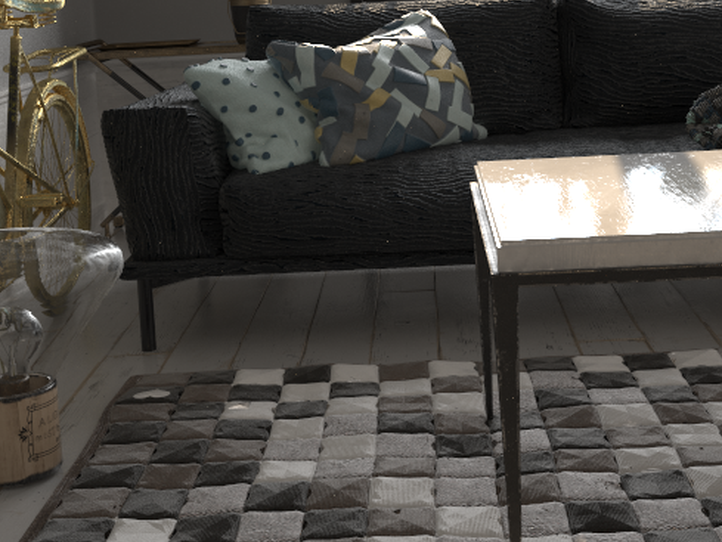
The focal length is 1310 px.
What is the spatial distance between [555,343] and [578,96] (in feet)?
2.75

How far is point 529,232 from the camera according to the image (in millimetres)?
1810

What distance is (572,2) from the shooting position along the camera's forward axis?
11.6 feet

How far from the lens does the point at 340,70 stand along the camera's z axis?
126 inches

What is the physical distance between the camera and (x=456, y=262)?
3060 millimetres

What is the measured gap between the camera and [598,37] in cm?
350

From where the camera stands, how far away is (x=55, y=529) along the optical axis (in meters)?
2.17

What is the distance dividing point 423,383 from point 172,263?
71 cm

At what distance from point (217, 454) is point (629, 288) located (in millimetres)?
1459

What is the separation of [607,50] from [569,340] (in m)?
0.88

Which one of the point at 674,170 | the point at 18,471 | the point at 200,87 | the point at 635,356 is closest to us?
the point at 674,170

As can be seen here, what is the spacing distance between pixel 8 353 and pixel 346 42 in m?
1.56

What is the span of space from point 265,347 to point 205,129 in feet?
1.77

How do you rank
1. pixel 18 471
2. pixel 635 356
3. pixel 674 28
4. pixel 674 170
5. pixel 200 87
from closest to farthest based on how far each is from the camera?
1. pixel 674 170
2. pixel 18 471
3. pixel 635 356
4. pixel 200 87
5. pixel 674 28

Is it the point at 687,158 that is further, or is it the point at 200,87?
the point at 200,87

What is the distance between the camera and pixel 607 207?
1951mm

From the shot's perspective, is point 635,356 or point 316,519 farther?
point 635,356

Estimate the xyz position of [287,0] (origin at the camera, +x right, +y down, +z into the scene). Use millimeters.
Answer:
(-265, -962, 4600)

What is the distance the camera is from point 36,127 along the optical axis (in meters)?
3.28

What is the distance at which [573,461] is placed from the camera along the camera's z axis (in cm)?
231

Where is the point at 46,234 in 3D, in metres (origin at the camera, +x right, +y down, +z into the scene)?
(-0.57, -0.07, 2.38)

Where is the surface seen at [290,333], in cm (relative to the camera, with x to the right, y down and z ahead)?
(-17, 15, 326)

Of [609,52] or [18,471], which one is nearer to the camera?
[18,471]
